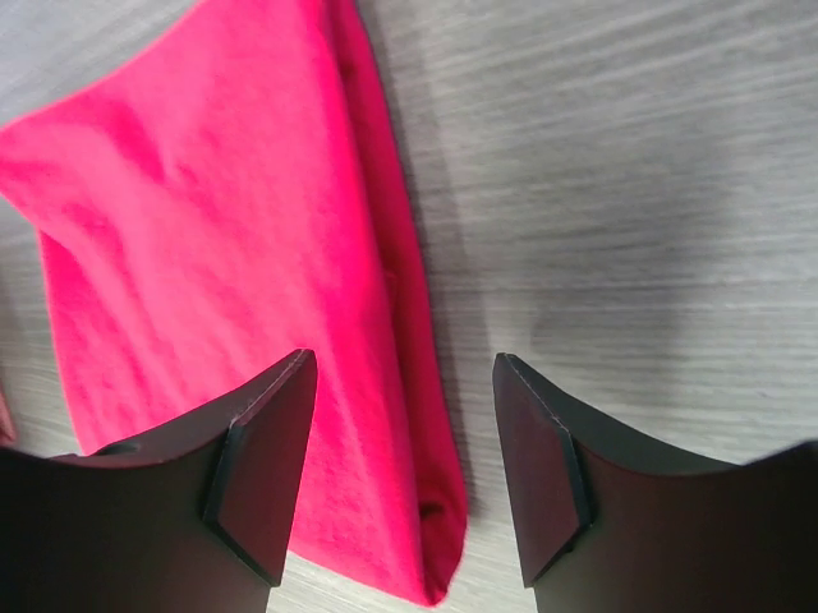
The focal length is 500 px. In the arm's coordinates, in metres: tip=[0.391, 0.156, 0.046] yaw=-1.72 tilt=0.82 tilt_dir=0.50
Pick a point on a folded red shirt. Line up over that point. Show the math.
Folded red shirt: pixel (217, 243)
Spot straight below the gripper: (448, 341)
Offset right in the image ≈ -0.083 m
Offset up in the image ≈ 0.031 m
Image right, in the arm's axes = (cos(yaw), sin(yaw)) = (cos(-1.72), sin(-1.72)) = (-0.149, -0.989)
Image up, in the arm's axes = (-sin(yaw), cos(yaw)) = (0.989, -0.149)
Move = offset right × image right + offset up × image up = -0.083 × (-0.149, -0.989) + 0.031 × (0.989, -0.149) = (0.043, 0.077) m
Goal = tip + move = (0.391, 0.156) + (0.043, 0.077) = (0.434, 0.233) m
Distance to move = √(0.043² + 0.077²) = 0.088 m
Lined up before moving (within 0.02 m)? 0.088 ≥ 0.02, so no
